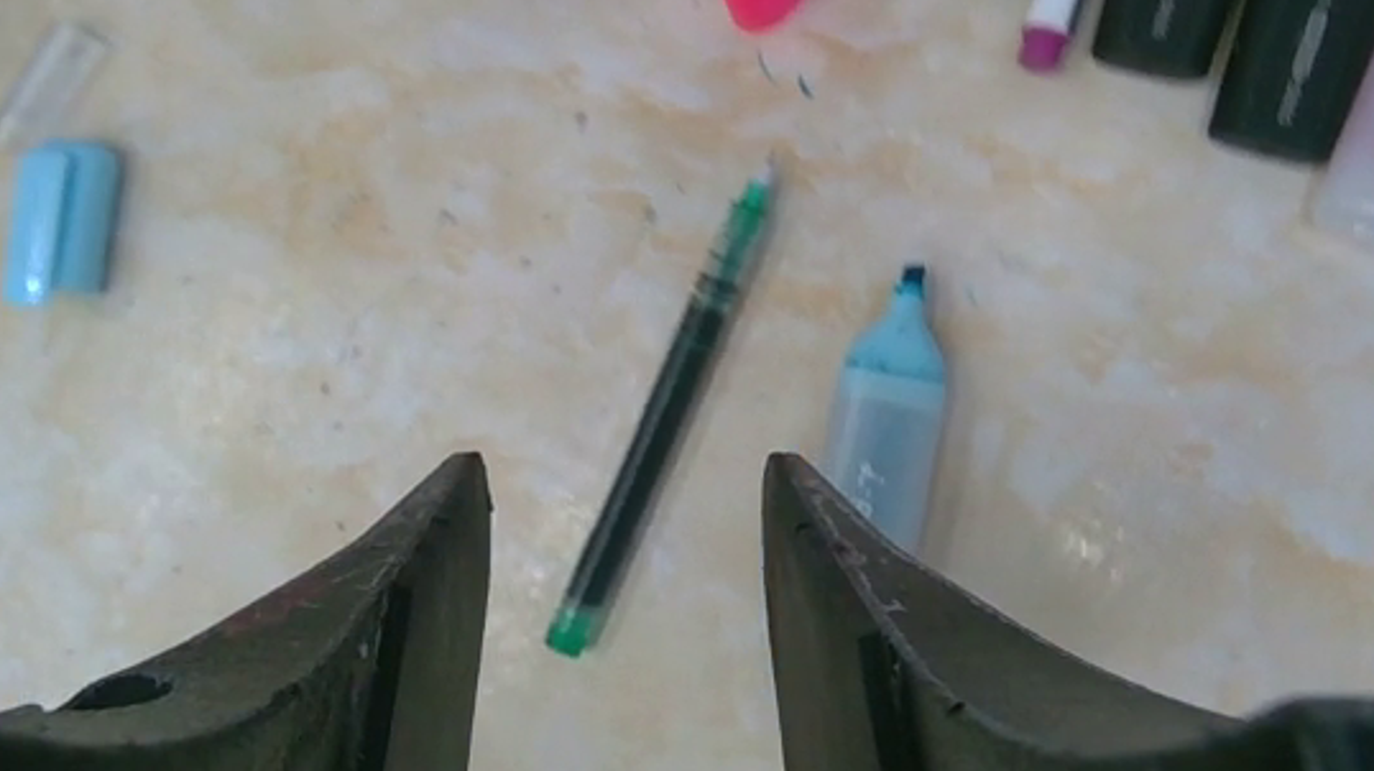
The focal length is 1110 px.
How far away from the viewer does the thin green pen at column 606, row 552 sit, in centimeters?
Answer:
Roughly 25.6 cm
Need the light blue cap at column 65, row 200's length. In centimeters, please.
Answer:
Roughly 3.9 cm
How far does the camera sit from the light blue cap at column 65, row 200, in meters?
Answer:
Roughly 0.283 m
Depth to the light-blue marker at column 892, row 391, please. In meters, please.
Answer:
Roughly 0.233 m
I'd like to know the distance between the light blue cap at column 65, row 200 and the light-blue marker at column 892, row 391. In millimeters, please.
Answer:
Roughly 213 mm
